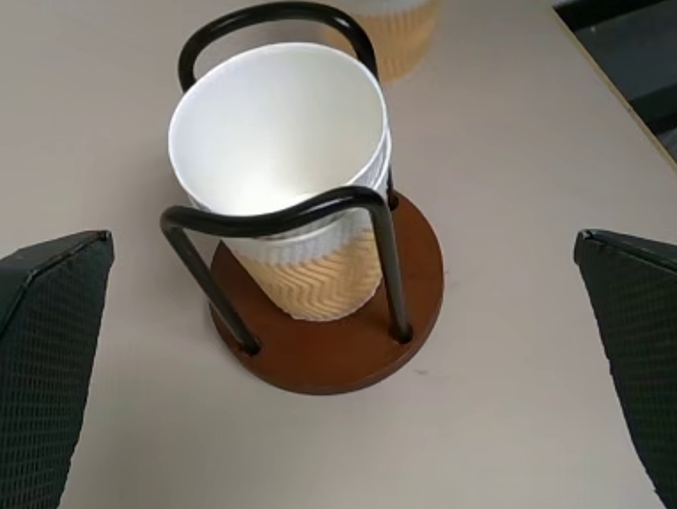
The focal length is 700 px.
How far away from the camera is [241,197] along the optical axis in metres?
0.265

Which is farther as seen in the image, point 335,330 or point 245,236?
point 335,330

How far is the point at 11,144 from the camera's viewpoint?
15.10 inches

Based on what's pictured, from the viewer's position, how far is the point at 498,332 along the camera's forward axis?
0.297 metres

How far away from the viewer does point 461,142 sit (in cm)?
34.5

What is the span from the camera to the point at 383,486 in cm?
27.5

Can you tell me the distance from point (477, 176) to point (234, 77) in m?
0.140

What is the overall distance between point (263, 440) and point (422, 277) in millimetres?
96

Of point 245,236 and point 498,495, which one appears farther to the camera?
point 498,495

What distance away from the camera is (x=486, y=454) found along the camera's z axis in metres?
0.276

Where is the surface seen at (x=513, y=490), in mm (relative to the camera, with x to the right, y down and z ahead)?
(63, 86, 269)

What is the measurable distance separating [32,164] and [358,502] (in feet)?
0.821

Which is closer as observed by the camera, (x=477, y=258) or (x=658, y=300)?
(x=658, y=300)

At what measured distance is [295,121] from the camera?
0.259 meters

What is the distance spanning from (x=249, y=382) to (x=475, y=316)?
0.099 metres

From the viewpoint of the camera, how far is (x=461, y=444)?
279 mm

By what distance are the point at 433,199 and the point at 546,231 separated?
5.2cm

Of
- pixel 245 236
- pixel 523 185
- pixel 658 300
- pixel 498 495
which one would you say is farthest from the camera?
pixel 523 185

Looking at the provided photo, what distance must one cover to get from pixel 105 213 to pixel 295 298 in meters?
0.132

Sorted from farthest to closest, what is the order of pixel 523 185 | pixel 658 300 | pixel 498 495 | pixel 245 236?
pixel 523 185, pixel 498 495, pixel 245 236, pixel 658 300

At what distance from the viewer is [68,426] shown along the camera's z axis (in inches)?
3.31

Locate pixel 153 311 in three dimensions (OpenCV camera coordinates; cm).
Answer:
(-8.6, 2.6, 32.0)

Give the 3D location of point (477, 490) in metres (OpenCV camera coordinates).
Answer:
(0.051, 0.087, 0.270)
